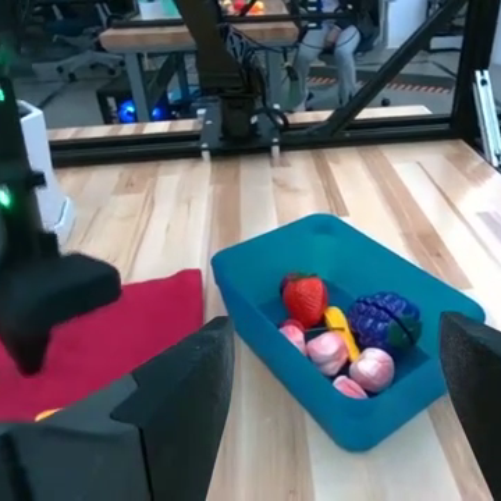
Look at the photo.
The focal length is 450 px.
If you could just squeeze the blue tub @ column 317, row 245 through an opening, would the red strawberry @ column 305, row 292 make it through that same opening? Yes.
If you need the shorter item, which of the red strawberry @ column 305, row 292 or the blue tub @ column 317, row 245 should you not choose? The blue tub.
